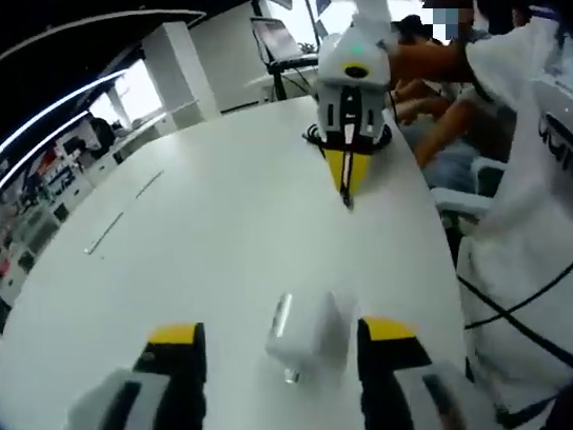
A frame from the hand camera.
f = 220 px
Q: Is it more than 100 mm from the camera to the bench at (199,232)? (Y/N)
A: Y
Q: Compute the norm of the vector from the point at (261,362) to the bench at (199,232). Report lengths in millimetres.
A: 189 mm
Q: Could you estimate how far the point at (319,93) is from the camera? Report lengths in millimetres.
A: 232 mm
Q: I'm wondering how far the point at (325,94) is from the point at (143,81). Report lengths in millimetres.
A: 5957 mm
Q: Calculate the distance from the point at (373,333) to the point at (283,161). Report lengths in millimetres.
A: 311 mm
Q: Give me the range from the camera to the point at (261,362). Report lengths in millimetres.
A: 138 mm
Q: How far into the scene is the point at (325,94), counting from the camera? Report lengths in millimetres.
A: 230 mm
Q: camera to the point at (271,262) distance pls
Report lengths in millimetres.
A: 210 mm
